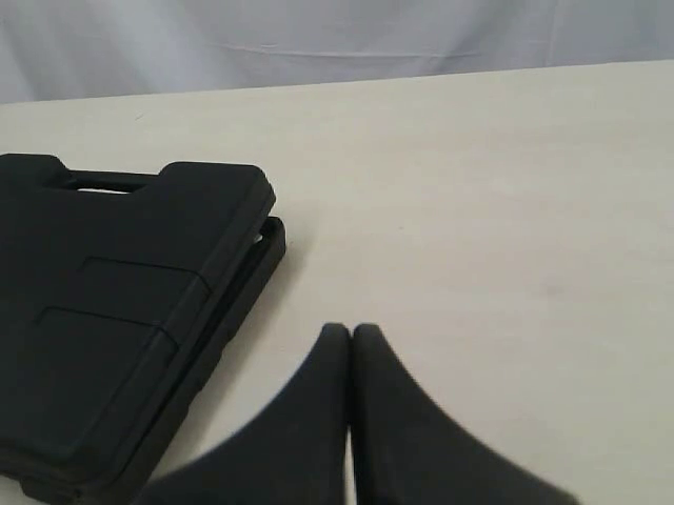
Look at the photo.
- how far apart the spot at pixel (562,147) and the spot at pixel (655,447)
[centimeters] No need to be exact.
= 28
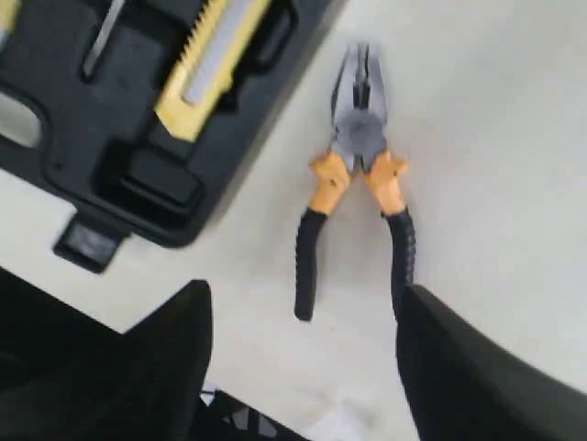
- how far apart the spot at pixel (238,304) and the spot at pixel (484,240)
[centimeters] No need to be exact.
= 14
